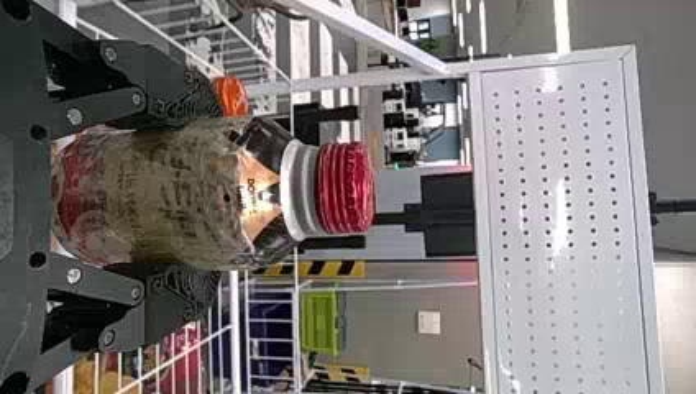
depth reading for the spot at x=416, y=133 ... 830 cm
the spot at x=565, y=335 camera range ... 42 cm
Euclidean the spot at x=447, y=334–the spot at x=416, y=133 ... 678 cm
